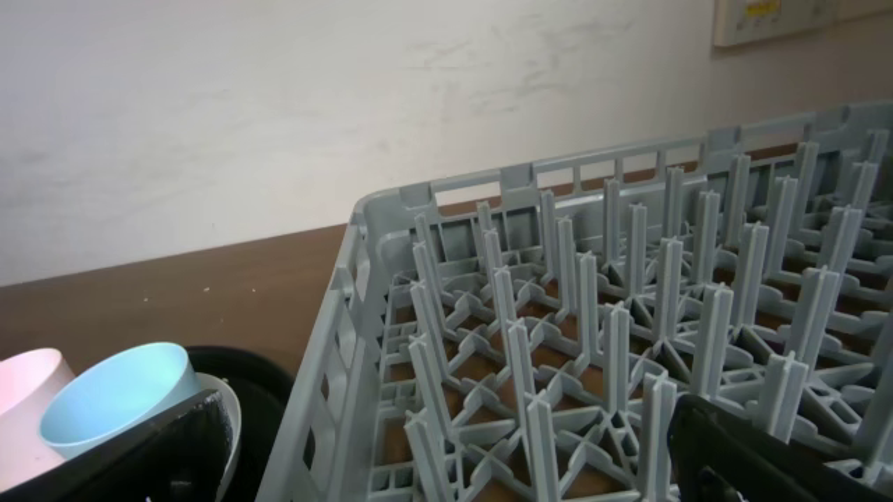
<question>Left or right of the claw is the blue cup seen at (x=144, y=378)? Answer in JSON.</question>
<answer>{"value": "left"}</answer>
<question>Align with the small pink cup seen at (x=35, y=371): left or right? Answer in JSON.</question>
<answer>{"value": "left"}</answer>
